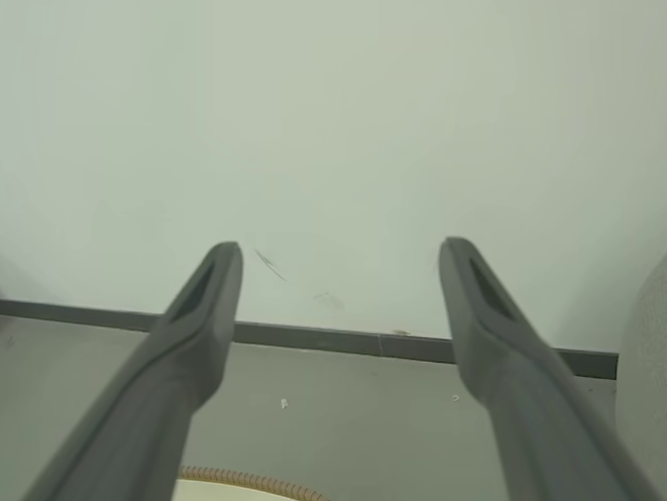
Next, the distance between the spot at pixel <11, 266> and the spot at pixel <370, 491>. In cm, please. 79.7 cm
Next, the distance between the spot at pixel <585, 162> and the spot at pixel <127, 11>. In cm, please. 52.2 cm
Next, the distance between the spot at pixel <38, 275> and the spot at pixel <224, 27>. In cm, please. 66.7 cm
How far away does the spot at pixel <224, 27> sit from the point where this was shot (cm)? 52.9 cm
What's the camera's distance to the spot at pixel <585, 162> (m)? 0.495 m
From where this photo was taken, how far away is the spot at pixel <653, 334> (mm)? 384 mm
